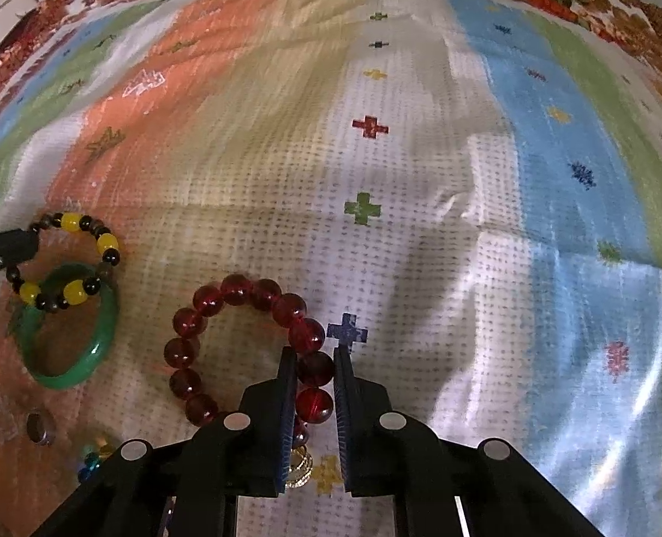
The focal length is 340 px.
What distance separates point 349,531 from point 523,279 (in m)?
0.129

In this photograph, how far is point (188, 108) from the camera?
0.199 metres

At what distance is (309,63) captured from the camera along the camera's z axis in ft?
0.700

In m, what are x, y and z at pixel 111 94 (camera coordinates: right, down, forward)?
(-0.190, -0.155, 0.218)

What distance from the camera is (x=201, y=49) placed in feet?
0.785

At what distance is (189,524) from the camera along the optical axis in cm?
4.3

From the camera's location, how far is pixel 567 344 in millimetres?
123

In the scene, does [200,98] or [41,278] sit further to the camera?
[200,98]

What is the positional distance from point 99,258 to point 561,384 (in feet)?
0.785

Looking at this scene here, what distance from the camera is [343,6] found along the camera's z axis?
0.264 meters

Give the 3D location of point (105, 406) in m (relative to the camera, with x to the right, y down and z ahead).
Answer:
(-0.103, 0.062, 0.118)

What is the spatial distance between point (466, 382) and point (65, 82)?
0.470m

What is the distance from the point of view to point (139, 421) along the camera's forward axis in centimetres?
11.6

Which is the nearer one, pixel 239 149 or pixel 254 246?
pixel 254 246

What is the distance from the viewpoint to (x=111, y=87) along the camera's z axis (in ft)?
0.746

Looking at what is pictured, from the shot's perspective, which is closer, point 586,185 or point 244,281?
point 244,281

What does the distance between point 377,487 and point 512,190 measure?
0.503 feet
